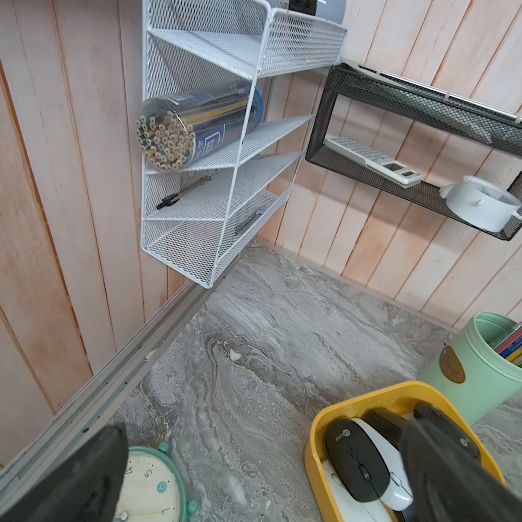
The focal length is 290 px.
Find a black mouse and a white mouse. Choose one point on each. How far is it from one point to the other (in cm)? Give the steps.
Black mouse: at (352, 452), depth ≈ 37.7 cm
White mouse: at (398, 497), depth ≈ 35.3 cm
Offset in the image plane ≈ 6.2 cm
Depth offset = 37.7 − 35.3 = 2.4 cm
Distance = √(offset in the image plane² + depth offset²) = √(6.2² + 2.4²) = 6.6 cm
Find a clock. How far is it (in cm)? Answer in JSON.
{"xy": [152, 497], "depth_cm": 32.4}
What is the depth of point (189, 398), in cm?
44.1
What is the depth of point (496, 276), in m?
0.586
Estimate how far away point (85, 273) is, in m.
0.344
